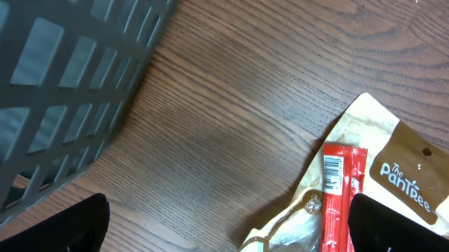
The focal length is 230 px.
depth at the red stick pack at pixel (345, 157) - 0.193 m
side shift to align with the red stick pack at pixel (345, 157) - 0.103 m right
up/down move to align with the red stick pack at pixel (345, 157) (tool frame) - 0.037 m down
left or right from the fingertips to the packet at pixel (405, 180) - right
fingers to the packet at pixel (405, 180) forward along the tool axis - 0.086 m
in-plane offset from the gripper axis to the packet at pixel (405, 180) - 0.158 m right, 0.057 m down
